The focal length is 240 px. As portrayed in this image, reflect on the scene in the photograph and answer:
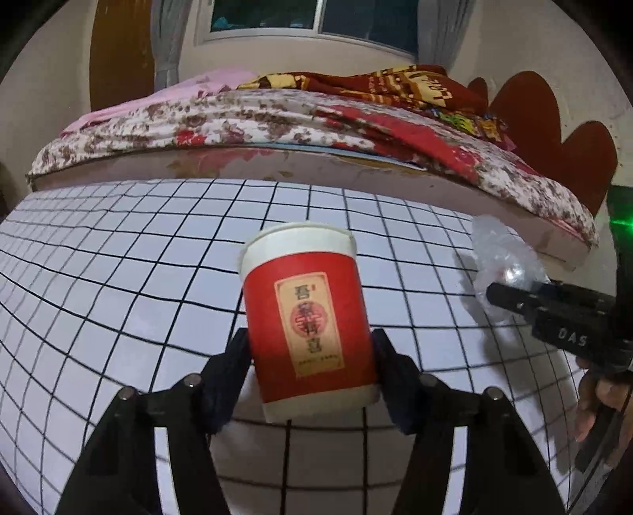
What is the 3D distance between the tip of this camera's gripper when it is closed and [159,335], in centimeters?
11.0

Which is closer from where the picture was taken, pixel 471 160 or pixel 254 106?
pixel 254 106

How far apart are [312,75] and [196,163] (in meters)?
1.094

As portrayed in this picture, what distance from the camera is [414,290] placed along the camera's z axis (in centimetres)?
20.6

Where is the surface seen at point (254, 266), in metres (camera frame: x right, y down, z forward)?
(-0.025, -0.002, 0.109)

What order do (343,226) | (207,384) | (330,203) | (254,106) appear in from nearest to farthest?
(207,384), (343,226), (330,203), (254,106)

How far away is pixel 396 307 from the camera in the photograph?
190mm

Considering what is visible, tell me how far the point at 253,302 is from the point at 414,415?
0.260 ft

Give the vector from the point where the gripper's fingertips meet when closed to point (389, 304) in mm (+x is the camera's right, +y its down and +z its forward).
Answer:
(66, -6, 61)

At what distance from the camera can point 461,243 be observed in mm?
270

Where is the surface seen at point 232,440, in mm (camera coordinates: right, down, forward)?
(-44, 97, 108)

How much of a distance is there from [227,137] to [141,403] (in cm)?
37.4

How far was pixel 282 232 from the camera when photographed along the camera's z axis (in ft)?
0.359

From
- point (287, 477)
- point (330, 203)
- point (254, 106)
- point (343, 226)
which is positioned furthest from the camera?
point (254, 106)

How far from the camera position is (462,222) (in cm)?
31.2

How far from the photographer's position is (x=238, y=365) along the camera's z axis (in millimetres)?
91

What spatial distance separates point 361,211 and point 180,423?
0.923ft

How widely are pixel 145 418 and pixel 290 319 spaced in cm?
6.8

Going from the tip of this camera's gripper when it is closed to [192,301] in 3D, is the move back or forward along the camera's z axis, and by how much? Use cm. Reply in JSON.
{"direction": "forward", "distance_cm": 4.1}

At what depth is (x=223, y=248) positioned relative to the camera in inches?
8.54

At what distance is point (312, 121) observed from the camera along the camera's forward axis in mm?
327

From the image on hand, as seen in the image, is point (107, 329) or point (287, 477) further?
point (107, 329)

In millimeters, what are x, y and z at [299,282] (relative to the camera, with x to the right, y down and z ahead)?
(-4, 5, 98)

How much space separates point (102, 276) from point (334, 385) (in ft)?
0.754

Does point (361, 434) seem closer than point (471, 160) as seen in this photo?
Yes

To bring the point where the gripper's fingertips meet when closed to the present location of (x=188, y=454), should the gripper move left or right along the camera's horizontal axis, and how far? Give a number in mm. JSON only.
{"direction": "left", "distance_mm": 31}

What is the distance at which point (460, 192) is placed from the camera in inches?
14.54
